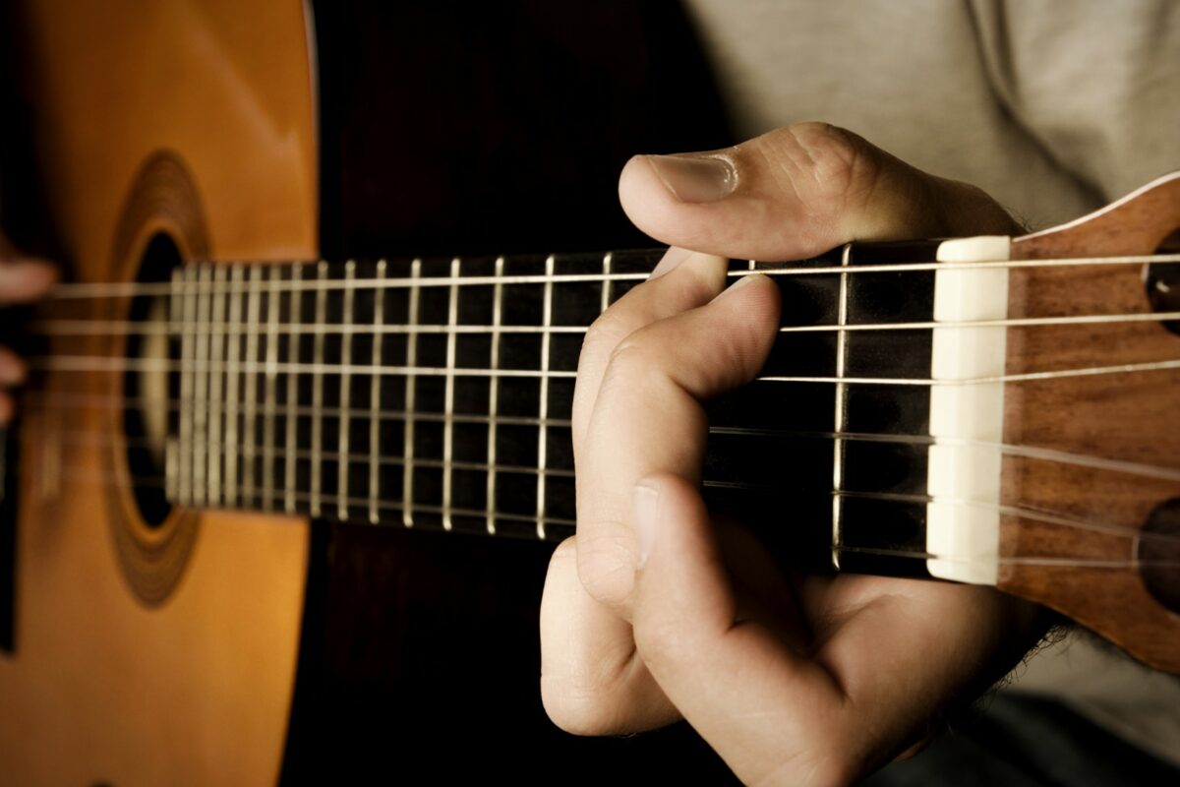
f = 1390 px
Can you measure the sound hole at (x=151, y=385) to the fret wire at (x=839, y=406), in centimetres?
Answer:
24.2 centimeters
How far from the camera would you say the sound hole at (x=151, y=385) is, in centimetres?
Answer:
40.0 centimeters
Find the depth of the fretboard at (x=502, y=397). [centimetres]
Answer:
28.0 centimeters
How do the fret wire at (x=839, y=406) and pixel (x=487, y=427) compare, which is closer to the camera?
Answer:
the fret wire at (x=839, y=406)
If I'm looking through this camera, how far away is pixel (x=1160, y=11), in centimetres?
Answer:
28.8 centimeters
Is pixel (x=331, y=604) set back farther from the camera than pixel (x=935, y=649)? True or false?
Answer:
true
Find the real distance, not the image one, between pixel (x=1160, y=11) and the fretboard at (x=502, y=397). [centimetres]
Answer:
15.8 centimeters
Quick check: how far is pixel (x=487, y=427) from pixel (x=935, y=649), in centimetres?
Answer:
10.1 centimeters
